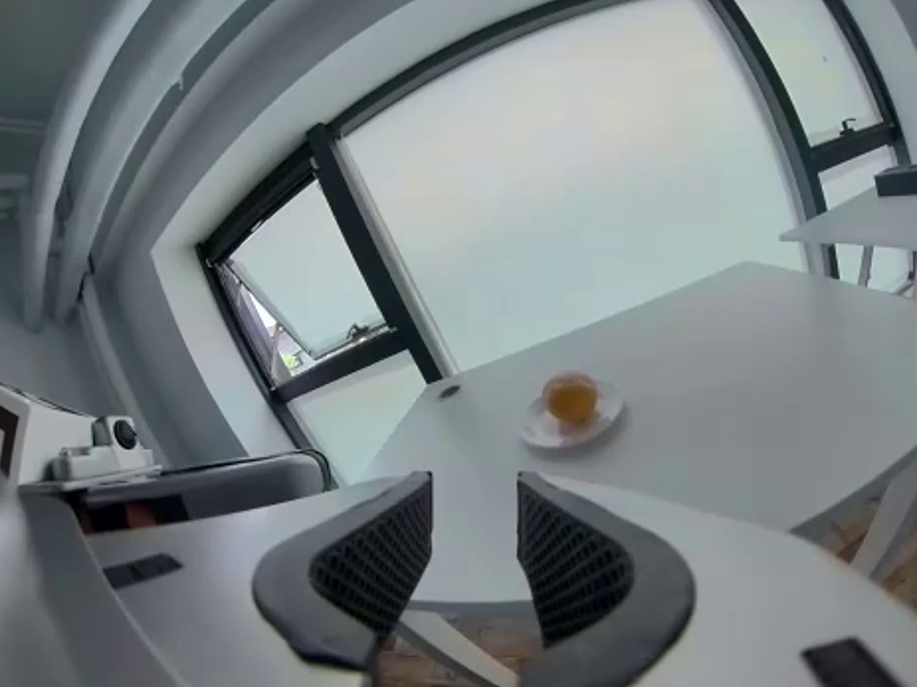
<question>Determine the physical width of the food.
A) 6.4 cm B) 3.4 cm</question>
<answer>A) 6.4 cm</answer>
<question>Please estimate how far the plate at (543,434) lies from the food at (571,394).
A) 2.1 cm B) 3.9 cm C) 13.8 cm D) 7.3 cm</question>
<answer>D) 7.3 cm</answer>
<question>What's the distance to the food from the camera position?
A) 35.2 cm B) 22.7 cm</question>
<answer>A) 35.2 cm</answer>
